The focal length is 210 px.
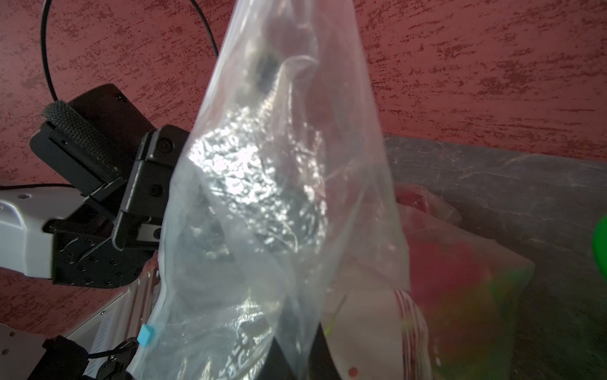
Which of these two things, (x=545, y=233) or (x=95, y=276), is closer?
(x=95, y=276)

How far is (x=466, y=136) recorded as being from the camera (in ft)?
1.468

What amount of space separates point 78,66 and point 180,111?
0.613 ft

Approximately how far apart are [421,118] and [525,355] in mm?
440

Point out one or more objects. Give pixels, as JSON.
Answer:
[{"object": "blue slider", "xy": [146, 336]}]

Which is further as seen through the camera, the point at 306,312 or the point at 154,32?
the point at 154,32

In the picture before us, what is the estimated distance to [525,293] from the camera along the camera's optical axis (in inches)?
9.10

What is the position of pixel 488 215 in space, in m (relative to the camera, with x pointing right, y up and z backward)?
(0.276, -0.040, -0.311)

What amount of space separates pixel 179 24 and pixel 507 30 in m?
0.615

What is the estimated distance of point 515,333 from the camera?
212mm

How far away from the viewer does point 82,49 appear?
42.2 cm

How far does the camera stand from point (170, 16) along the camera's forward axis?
0.470m

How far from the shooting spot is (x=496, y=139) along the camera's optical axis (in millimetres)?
404

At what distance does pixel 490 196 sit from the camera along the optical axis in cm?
33.2

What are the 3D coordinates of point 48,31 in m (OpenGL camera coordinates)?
(-0.470, 0.268, -0.395)

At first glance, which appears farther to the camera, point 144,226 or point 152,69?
point 152,69

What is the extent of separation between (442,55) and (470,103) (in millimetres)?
100

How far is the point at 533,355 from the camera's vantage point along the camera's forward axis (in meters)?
0.198
